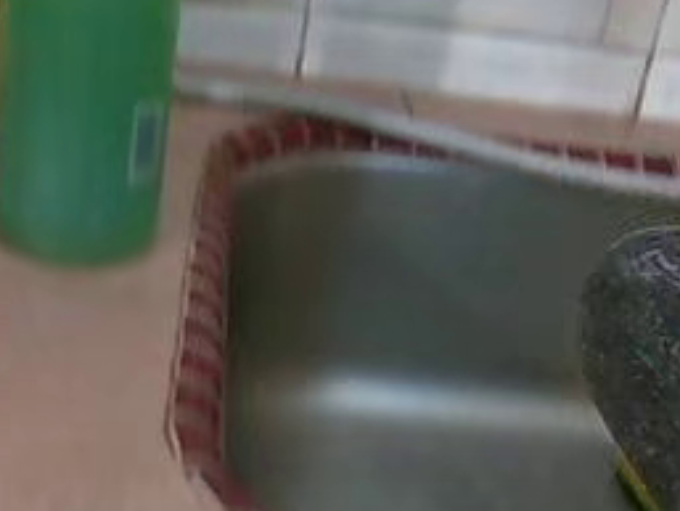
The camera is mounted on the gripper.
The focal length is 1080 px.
Distance of pixel [75, 501] from the lens? No need to be exact. Spell it out.
Twenty-five centimetres.
What is the Euclidean distance between pixel [75, 501] and pixel [194, 414]? No need to be exact. Spell it out.
Five centimetres.
How far apart, point to point, are pixel [392, 377] and pixel [665, 377]? No need to be exact. Spell it out.
Forty-eight centimetres.
Which is farther away in this picture, pixel [300, 250] or pixel [194, 414]?
Pixel [300, 250].
How far from the camera would you say pixel [363, 464] is? No need to be exact. Spell it out.
Fifty-five centimetres.
Pixel [392, 377] is less than 30 centimetres from camera, true?
No.
